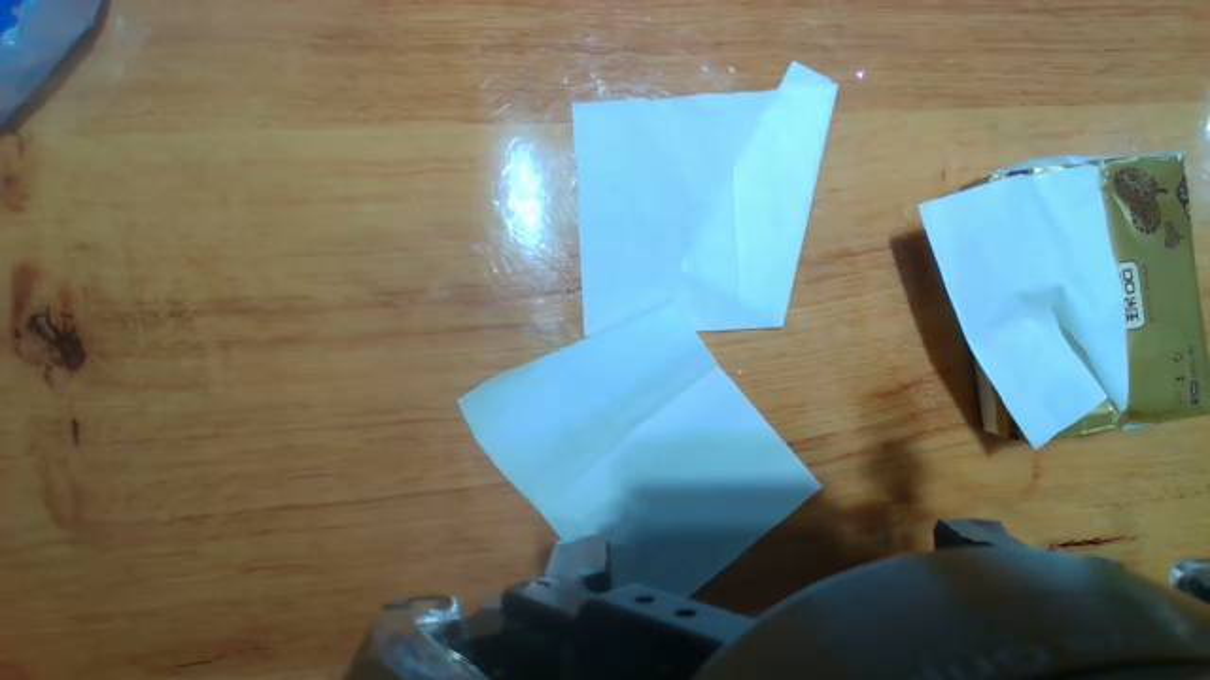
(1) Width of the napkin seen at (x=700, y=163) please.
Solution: 4.5 inches
